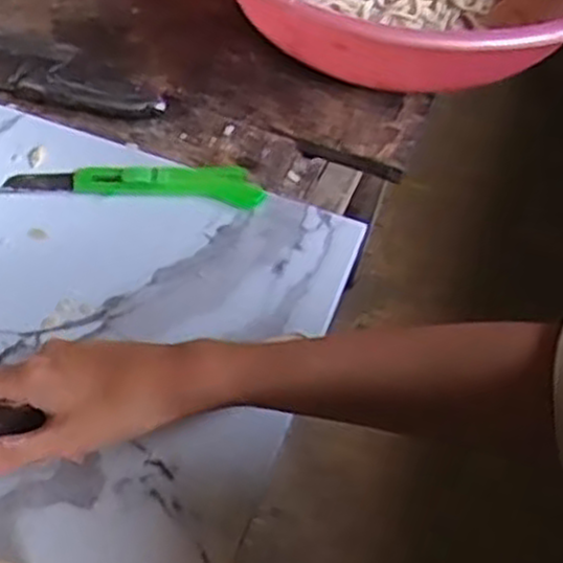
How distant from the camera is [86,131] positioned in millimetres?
638

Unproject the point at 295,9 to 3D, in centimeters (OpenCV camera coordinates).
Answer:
(0.9, -19.3, 58.0)

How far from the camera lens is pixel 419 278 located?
170.5 centimetres

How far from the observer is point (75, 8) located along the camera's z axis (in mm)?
726

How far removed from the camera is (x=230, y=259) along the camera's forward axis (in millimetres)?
579

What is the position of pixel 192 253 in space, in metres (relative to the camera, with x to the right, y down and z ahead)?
(-0.065, -0.020, 0.576)

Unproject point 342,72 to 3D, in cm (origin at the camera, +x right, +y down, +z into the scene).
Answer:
(4.7, -17.0, 67.2)

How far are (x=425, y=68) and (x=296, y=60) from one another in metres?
0.12

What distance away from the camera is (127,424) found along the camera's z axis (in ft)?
1.29

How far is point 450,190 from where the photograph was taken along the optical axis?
5.747ft

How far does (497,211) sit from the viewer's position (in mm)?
1794

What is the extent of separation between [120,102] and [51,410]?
33.1 centimetres

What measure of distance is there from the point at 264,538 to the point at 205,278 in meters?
0.87

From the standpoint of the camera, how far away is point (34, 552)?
0.45 metres

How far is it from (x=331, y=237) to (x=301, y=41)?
0.564ft

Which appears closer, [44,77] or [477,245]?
[44,77]

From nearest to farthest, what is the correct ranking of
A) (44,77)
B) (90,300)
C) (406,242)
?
(90,300) < (44,77) < (406,242)

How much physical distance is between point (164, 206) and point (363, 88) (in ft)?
0.68

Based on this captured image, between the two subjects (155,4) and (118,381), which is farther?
(155,4)

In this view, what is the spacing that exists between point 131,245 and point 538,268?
1.37 meters

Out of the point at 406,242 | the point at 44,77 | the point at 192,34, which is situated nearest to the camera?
the point at 44,77

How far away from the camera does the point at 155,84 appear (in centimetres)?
68.6
